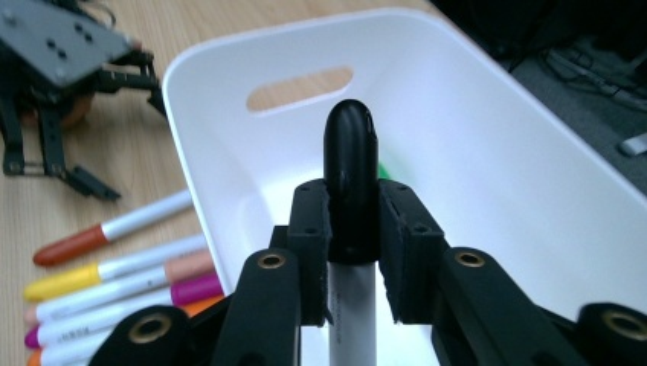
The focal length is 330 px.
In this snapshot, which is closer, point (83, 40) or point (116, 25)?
point (83, 40)

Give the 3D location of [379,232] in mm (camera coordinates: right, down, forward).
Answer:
(17, 15, 101)

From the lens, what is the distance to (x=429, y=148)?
0.864ft

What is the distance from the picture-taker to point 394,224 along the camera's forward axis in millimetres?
84

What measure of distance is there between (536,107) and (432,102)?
0.07 meters

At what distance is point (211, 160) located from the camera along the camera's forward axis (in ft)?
0.73

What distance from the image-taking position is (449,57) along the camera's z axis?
0.714ft

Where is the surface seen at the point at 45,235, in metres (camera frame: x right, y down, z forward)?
(-0.218, 0.040, 0.259)

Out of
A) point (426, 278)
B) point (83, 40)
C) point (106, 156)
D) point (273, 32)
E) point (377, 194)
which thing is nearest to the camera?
point (426, 278)

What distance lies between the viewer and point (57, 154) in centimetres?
24.1

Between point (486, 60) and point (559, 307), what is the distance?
161mm

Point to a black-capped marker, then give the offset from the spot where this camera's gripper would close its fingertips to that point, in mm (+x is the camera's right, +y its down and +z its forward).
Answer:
(348, 153), offset (-1, -18, -11)

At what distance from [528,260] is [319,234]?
0.660ft

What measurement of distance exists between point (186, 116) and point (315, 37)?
0.09 m

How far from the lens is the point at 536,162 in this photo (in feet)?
0.63

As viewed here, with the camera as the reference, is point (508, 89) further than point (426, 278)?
Yes

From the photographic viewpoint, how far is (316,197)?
9.5 cm

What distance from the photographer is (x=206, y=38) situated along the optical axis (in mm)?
413

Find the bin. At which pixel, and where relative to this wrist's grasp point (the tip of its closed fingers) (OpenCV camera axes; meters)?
(495,160), offset (0.104, -0.024, 0.103)
